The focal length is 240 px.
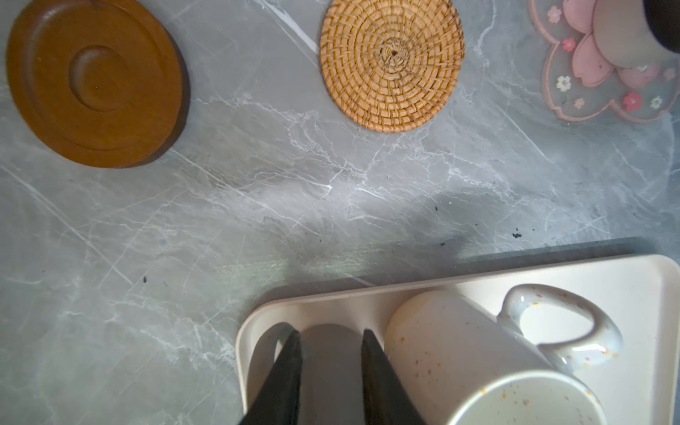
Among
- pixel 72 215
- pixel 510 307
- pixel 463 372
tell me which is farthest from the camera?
pixel 72 215

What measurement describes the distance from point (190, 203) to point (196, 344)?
10.8 cm

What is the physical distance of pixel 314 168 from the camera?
185 mm

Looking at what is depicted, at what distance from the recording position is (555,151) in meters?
0.198

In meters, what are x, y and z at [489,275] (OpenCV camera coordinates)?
(0.128, 0.051, 0.192)

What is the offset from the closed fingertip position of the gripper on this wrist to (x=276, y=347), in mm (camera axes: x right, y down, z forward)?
(-33, 29, 53)

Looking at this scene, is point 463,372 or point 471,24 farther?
point 471,24

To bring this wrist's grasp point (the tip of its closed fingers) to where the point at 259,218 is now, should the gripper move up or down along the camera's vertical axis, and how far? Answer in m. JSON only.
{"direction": "up", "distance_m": 0.043}

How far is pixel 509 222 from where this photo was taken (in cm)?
20.2

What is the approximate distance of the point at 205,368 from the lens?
0.646 feet

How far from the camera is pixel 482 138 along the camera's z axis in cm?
19.2

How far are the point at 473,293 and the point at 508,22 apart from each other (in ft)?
0.666

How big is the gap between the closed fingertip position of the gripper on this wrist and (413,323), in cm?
9.1

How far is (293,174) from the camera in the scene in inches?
7.27

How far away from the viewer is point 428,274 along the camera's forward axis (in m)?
0.201

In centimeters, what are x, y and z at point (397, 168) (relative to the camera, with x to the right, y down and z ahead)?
(5.2, -3.0, 19.0)

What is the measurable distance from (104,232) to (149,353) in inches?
3.79

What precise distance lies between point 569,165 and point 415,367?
0.203 m

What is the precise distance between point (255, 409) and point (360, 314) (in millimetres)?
148

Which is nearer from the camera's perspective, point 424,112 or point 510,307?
point 510,307

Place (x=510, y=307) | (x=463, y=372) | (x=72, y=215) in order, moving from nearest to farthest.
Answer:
(x=463, y=372) < (x=510, y=307) < (x=72, y=215)

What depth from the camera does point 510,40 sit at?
186 mm

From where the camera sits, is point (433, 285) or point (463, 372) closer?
point (463, 372)

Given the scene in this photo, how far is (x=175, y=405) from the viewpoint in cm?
19.9

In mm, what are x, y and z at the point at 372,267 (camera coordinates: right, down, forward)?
(34, 46, 197)

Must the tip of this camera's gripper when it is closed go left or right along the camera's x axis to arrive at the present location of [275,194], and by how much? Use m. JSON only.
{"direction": "left", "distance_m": 0.043}

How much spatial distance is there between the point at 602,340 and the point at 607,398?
0.201 m
